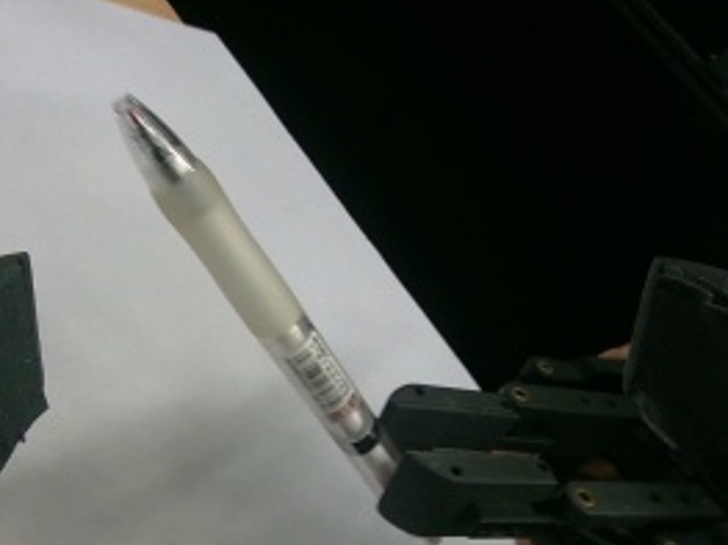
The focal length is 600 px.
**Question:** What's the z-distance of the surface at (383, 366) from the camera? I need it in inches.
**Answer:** The z-distance from the camera to the surface at (383, 366) is 16.9 inches.

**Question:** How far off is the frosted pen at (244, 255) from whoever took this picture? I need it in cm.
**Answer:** From where the picture was taken, the frosted pen at (244, 255) is about 11.2 centimetres away.

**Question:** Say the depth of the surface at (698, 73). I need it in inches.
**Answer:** The distance from the camera to the surface at (698, 73) is 39.6 inches.

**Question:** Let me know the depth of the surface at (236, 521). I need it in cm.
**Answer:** From the lens, the surface at (236, 521) is about 24.8 centimetres away.

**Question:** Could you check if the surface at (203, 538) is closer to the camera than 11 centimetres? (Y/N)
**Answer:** N

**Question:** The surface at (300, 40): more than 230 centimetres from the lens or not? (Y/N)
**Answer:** N

